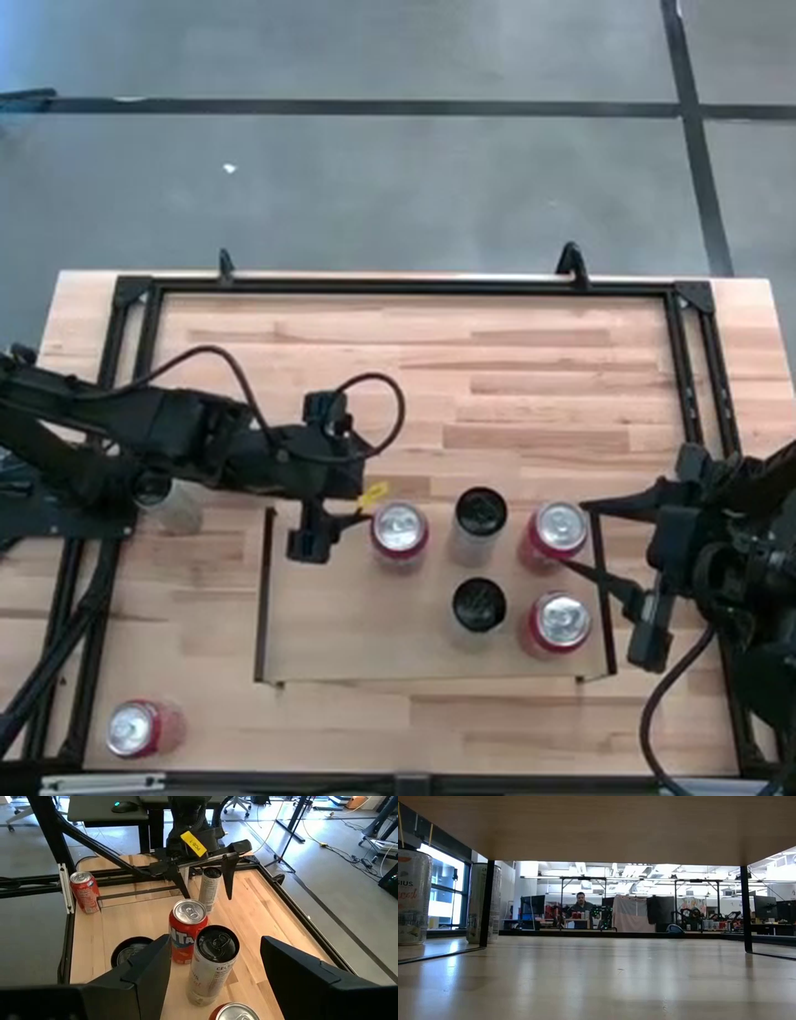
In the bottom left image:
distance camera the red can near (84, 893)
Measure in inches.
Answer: Its depth is about 22.1 inches.
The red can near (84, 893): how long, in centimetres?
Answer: 12.8 centimetres.
